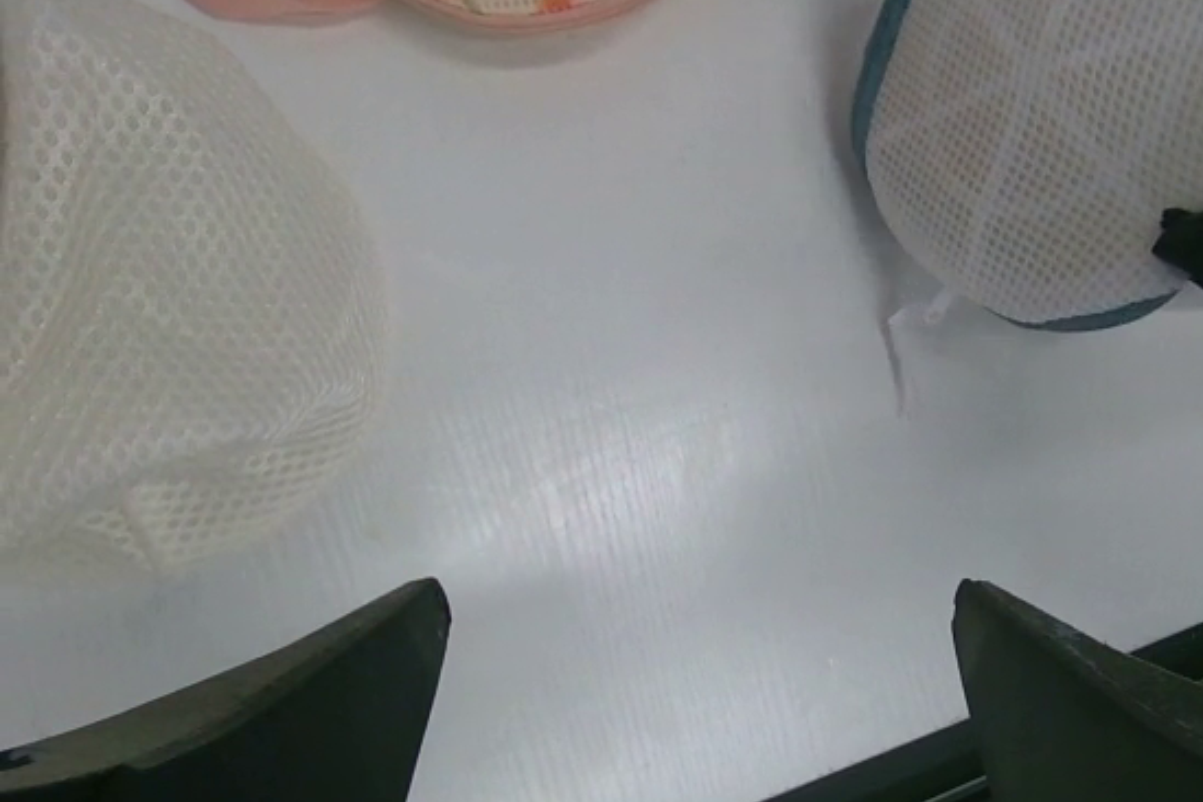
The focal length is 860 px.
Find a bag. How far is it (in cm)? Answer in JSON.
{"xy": [198, 318], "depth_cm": 22.0}
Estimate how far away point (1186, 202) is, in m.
0.27
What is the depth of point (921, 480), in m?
0.37
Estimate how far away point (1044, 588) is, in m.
0.39
